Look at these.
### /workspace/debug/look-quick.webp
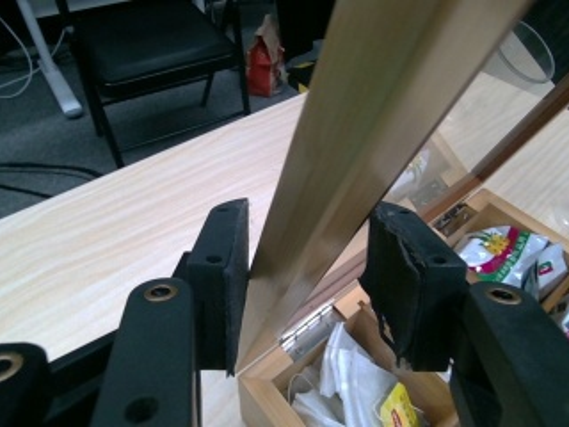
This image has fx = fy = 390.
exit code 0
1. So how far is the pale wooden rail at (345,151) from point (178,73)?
Approximately 107.1 centimeters.
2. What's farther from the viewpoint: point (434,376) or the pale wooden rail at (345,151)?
I think point (434,376).
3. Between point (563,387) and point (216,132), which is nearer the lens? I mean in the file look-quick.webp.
Point (563,387) is closer to the camera.
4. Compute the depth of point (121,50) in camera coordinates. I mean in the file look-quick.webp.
Depth: 102.1 centimeters.
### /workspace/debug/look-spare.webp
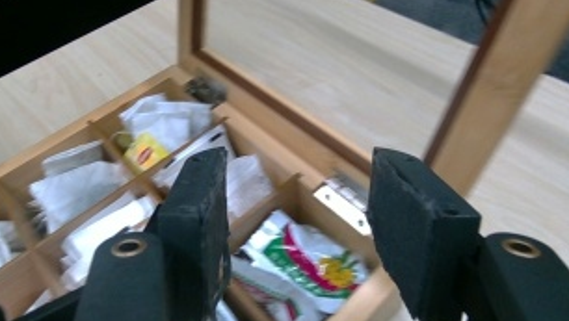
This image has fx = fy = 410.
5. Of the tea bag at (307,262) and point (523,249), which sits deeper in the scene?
It would be the tea bag at (307,262).
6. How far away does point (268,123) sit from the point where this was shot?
26.0 centimeters.
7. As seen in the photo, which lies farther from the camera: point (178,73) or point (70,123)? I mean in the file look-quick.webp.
I'd go with point (70,123).
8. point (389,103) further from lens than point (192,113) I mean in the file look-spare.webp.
No.
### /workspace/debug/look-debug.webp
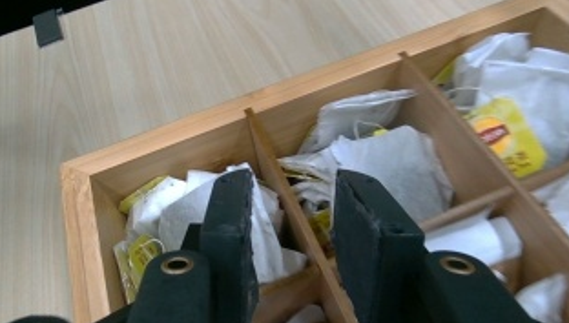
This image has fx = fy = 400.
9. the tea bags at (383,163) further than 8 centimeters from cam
Yes.
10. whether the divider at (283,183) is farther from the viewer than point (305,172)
No.
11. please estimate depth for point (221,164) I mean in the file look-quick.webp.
About 41.3 centimeters.
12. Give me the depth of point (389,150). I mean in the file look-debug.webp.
Roughly 14.9 centimeters from the viewpoint.
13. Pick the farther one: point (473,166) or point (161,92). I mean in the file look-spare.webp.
Point (161,92), it's more distant.
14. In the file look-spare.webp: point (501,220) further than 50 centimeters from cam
No.
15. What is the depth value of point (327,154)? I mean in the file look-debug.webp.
Point (327,154) sits about 13.7 centimeters away.
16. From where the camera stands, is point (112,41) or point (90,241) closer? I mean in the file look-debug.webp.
Point (90,241) is closer.
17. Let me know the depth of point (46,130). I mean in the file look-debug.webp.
Point (46,130) sits about 26.5 centimeters away.
